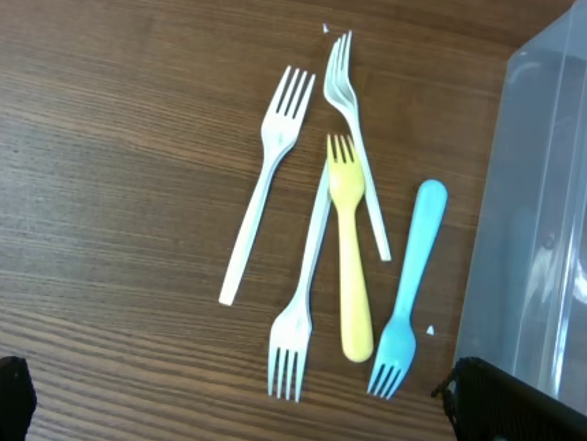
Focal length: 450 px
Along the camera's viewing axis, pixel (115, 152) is 29.6 centimetres out.
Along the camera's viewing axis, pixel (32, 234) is 27.8 centimetres out.
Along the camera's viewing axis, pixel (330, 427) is 29.8 centimetres out.
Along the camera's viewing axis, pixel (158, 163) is 30.0 centimetres out.
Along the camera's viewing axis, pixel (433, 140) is 34.0 centimetres out.
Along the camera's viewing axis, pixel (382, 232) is 32.1 centimetres out.
